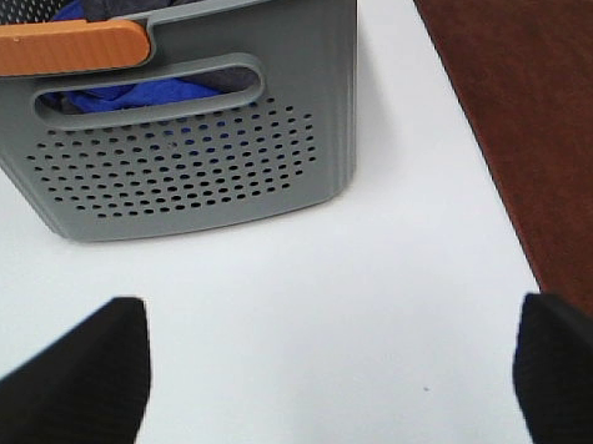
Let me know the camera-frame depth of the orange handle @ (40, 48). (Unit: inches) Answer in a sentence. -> In camera coordinates, the orange handle @ (40, 48) has a depth of 11.6 inches.
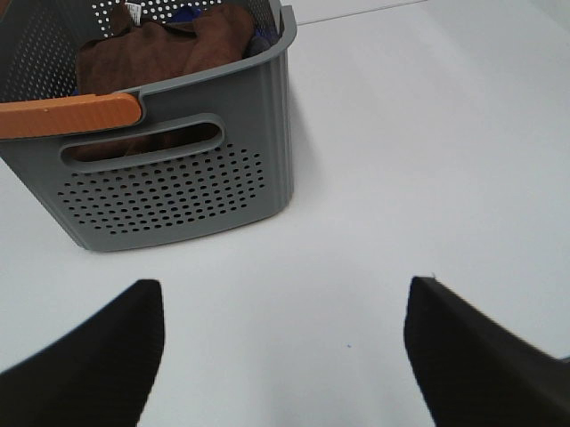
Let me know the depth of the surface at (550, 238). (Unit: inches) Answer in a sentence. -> In camera coordinates, the surface at (550, 238) has a depth of 16.5 inches.
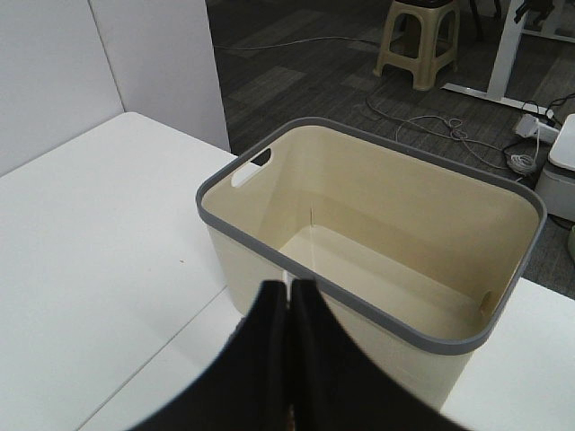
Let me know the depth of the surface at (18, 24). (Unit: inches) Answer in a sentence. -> In camera coordinates, the surface at (18, 24) has a depth of 35.1 inches.
